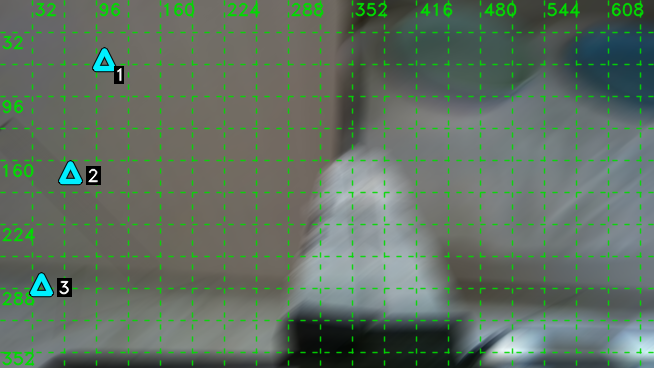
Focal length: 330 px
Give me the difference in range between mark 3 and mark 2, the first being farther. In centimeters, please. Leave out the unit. 32.7
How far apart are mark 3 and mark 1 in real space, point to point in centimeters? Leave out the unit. 73.0
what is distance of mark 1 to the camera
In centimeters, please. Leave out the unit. 30.1
